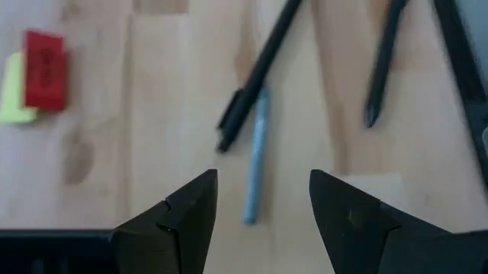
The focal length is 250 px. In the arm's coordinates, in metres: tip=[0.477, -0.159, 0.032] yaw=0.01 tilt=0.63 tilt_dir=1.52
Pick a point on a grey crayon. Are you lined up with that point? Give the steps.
Grey crayon: at (255, 155)
Spot straight below the gripper: (260, 189)
Error right in the image ≈ -0.003 m
Error up in the image ≈ 0.021 m
Image right, in the arm's axes = (cos(yaw), sin(yaw)) = (cos(0.01), sin(0.01)) = (1.000, 0.010)
Image up, in the arm's axes = (-sin(yaw), cos(yaw)) = (-0.010, 1.000)
Move = error right × image right + error up × image up = -0.003 × (1.000, 0.010) + 0.021 × (-0.010, 1.000) = (-0.003, 0.021) m
Target = tip + move = (0.477, -0.159) + (-0.003, 0.021) = (0.474, -0.138) m
Length of the move = √((-0.003)² + 0.021²) = 0.021 m
Lined up (within 0.02 m)? 0.021 ≥ 0.02, so no
